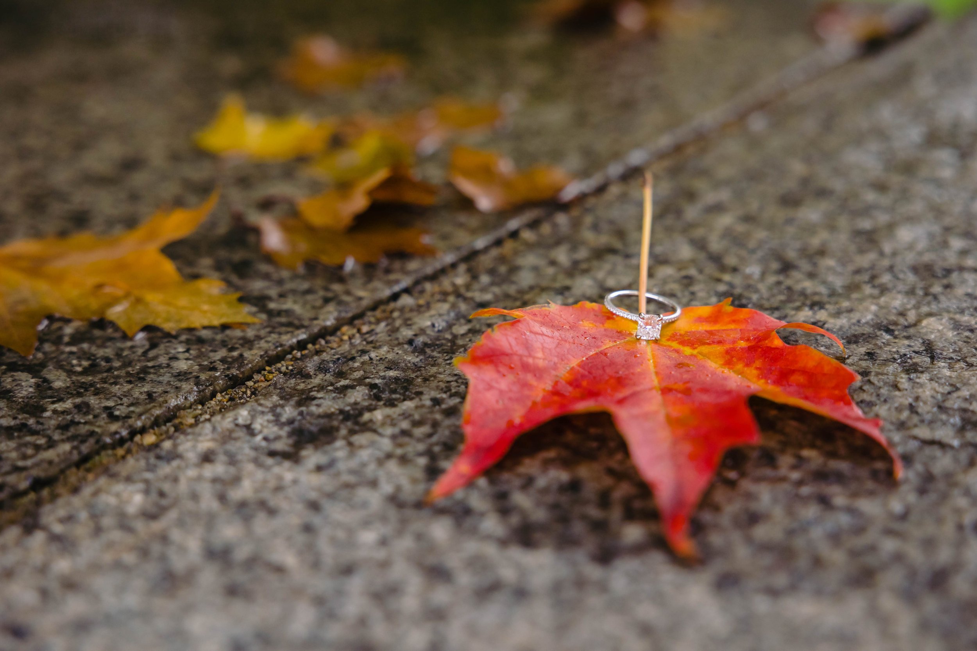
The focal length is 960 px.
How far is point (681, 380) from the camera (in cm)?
23.0
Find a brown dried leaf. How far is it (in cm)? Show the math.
Position in the image: (338, 244)
Endpoints: (262, 242), (436, 250)
Apparent size = √((436 - 262)² + (250 - 242)²) = 174 px
Actual size ≈ 5.9 cm
Distance = focal length · actual size / apparent size = 960 · 5.9 / 174 = 32.6 cm
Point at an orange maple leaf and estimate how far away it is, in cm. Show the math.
Position in the image: (644, 389)
Endpoints: (468, 389), (878, 421)
Apparent size = √((878 - 468)² + (421 - 389)²) = 411 px
Actual size ≈ 9.7 cm
Distance = focal length · actual size / apparent size = 960 · 9.7 / 411 = 22.7 cm
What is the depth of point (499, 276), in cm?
31.2
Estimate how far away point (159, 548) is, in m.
0.214
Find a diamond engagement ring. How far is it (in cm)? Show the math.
Position in the image: (645, 319)
Endpoints: (604, 300), (673, 320)
Apparent size = √((673 - 604)² + (320 - 300)²) = 72 px
Actual size ≈ 1.9 cm
Distance = focal length · actual size / apparent size = 960 · 1.9 / 72 = 25.3 cm
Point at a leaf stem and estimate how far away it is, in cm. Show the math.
Position in the image: (645, 244)
Endpoints: (641, 313), (650, 172)
Apparent size = √((650 - 641)² + (313 - 172)²) = 141 px
Actual size ≈ 3.9 cm
Distance = focal length · actual size / apparent size = 960 · 3.9 / 141 = 26.6 cm
